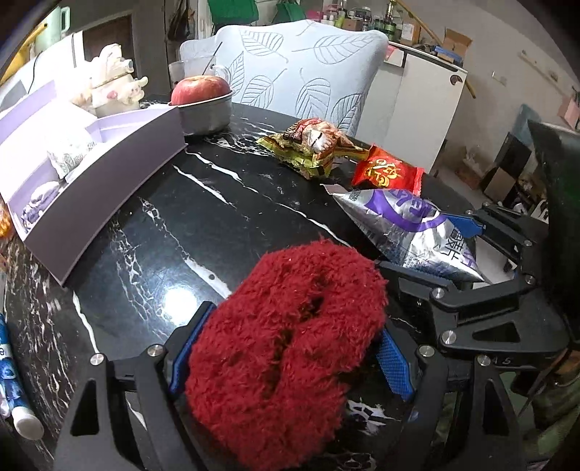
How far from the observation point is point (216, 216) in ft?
0.55

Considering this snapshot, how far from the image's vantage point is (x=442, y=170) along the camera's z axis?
1.75 m

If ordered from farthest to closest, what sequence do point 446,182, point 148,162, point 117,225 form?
1. point 446,182
2. point 148,162
3. point 117,225

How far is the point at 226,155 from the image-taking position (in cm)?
22.7

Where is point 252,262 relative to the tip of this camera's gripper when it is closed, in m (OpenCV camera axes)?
(-0.023, -0.023, 0.013)

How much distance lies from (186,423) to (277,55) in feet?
2.00

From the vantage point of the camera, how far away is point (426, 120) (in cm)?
105.8

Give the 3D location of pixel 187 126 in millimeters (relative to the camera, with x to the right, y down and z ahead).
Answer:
(-129, -150, 232)

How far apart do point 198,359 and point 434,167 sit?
1.98 metres

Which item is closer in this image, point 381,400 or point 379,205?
point 381,400

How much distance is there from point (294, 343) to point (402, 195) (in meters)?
0.11

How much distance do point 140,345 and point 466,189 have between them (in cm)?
241.4

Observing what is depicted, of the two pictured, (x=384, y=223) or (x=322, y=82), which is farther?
(x=322, y=82)

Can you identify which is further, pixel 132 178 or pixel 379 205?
pixel 132 178

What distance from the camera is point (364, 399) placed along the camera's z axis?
3.64 inches

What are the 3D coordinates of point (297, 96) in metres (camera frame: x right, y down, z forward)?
(0.018, -0.316, 0.397)

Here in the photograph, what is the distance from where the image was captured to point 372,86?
43.25 inches

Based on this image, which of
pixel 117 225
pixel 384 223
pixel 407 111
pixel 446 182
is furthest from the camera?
pixel 446 182

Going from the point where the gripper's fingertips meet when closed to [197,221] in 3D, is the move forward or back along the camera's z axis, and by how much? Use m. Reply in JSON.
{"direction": "forward", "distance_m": 0.033}

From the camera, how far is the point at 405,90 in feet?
3.29

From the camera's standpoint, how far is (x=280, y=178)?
0.20 metres

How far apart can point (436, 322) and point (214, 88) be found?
303 mm

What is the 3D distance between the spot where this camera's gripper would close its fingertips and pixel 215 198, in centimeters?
11.0

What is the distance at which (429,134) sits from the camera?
110.6cm

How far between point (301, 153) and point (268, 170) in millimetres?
40

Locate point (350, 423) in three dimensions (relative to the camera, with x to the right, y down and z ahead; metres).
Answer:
(0.032, 0.092, 0.084)

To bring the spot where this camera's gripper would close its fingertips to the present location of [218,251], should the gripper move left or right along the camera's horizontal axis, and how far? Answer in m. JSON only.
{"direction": "left", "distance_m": 0.048}
